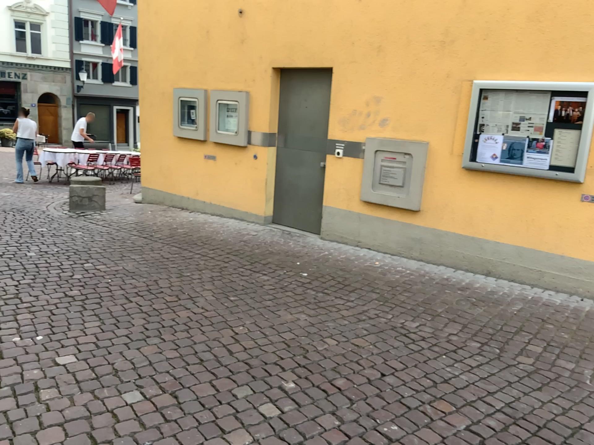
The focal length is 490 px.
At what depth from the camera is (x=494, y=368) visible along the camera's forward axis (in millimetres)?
2889

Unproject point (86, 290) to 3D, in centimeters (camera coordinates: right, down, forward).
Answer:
(-154, 50, 369)

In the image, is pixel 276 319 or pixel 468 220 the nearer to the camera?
pixel 276 319

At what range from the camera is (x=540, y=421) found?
7.84 feet

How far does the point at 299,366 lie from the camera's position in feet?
9.03

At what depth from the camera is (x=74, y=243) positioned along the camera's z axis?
498 cm

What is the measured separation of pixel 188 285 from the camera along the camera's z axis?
395 centimetres

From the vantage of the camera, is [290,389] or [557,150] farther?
[557,150]

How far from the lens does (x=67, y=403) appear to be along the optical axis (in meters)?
2.27

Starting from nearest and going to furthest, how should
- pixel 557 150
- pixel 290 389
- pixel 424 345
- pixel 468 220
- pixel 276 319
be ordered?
1. pixel 290 389
2. pixel 424 345
3. pixel 276 319
4. pixel 557 150
5. pixel 468 220

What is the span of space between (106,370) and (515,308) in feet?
9.74

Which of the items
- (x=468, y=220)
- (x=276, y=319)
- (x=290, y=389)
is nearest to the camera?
(x=290, y=389)

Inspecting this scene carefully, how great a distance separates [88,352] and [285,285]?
5.76ft

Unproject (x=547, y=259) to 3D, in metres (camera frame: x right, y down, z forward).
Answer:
(2.30, 0.33, 4.45)

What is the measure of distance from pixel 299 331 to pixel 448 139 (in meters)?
2.81

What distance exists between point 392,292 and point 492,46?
8.03 feet

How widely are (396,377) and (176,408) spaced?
1.19m

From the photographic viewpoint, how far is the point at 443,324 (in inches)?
137

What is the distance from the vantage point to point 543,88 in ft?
13.8

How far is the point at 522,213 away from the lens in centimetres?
453

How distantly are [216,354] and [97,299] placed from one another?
121 centimetres

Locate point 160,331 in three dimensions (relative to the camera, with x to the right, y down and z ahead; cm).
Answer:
(-82, 68, 307)
